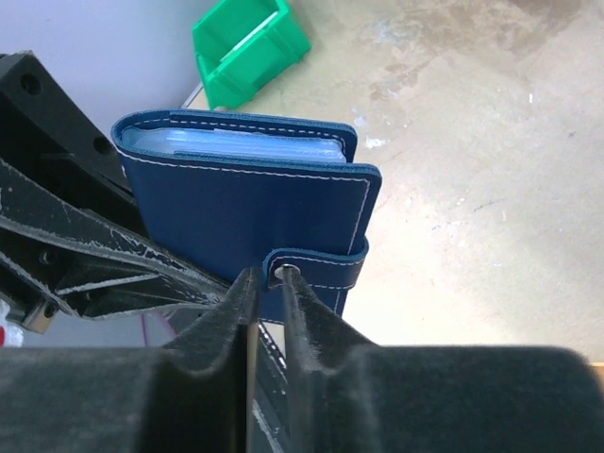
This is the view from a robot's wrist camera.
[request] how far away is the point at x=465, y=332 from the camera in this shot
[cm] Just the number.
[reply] 39.2
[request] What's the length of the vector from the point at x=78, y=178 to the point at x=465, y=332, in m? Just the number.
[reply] 0.358
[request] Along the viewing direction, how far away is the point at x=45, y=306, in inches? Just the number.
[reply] 6.8
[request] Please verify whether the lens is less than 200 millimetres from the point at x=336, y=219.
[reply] Yep.
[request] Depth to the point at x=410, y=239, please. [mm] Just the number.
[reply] 441
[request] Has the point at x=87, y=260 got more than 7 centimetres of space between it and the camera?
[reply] Yep.
